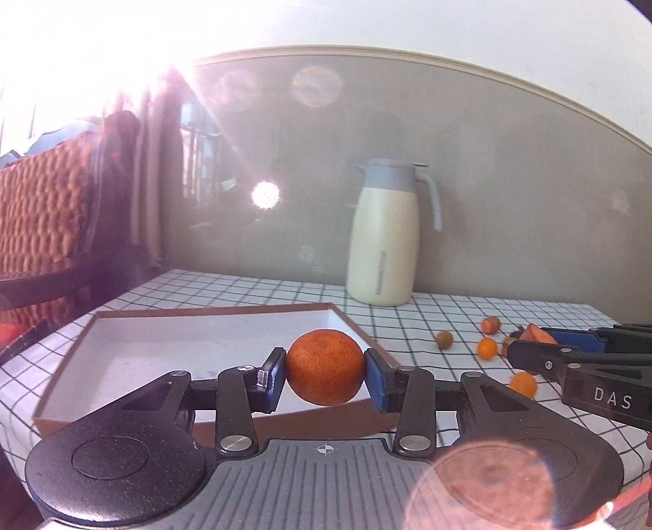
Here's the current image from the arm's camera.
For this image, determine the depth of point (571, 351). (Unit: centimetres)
Around 12.4 centimetres
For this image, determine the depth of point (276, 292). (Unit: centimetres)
Around 60.6 centimetres
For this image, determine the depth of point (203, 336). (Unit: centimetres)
Around 37.5 centimetres
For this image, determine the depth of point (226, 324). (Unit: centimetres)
Around 38.4 centimetres
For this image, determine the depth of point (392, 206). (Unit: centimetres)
Around 52.3 centimetres
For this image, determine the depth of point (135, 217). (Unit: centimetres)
Around 64.9 centimetres
